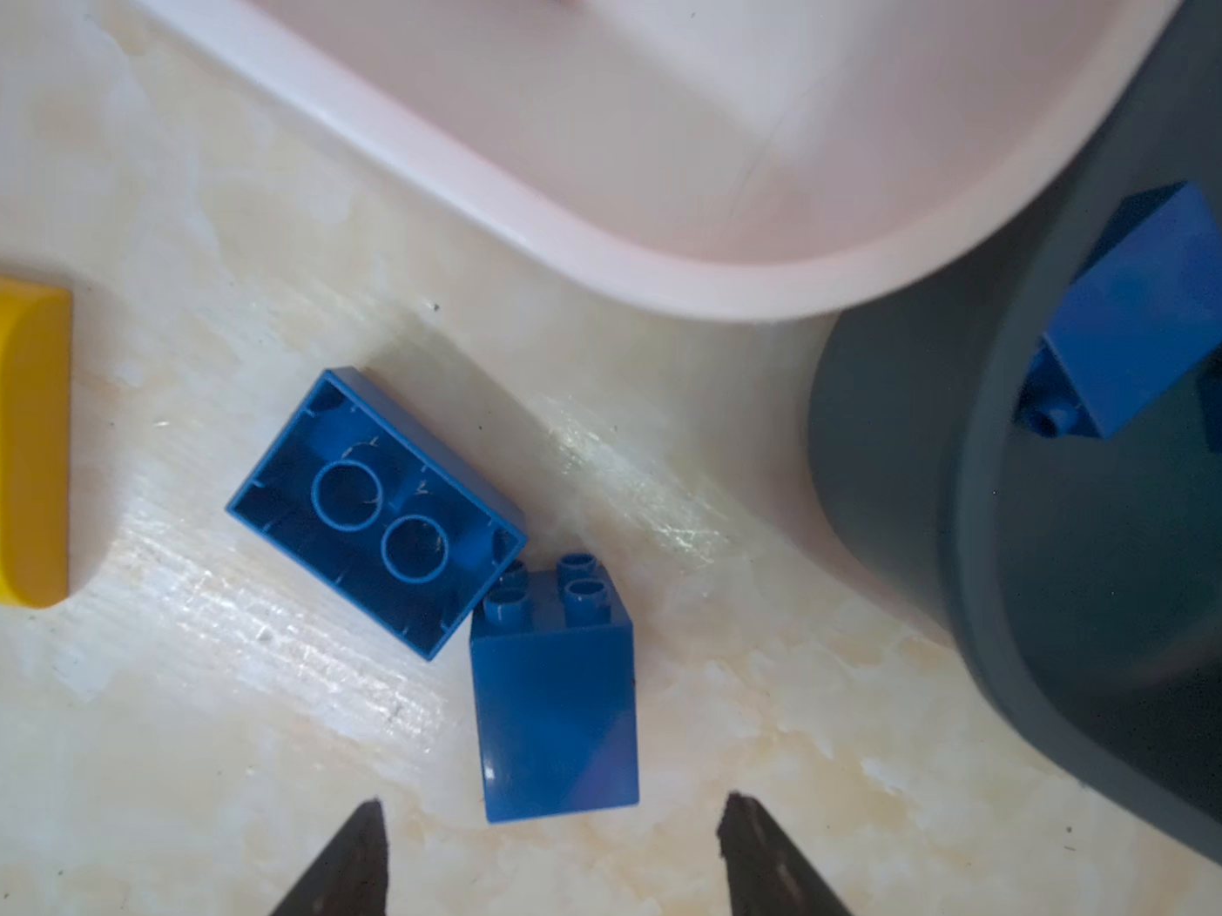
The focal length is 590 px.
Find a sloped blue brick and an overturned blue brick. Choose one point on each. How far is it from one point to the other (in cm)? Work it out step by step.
Sloped blue brick: at (556, 715), depth ≈ 11.5 cm
Overturned blue brick: at (375, 512), depth ≈ 11.3 cm
Gap in the image plane ≈ 5.1 cm
Depth gap = 11.5 − 11.3 = 0.2 cm
Straight-line distance = √(gap in the image plane² + depth gap²) = √(5.1² + 0.2²) = 5.1 cm
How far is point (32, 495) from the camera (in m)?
0.117
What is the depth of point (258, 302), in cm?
12.2
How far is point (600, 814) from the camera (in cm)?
15.7
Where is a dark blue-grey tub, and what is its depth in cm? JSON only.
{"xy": [979, 580], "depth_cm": 7.6}
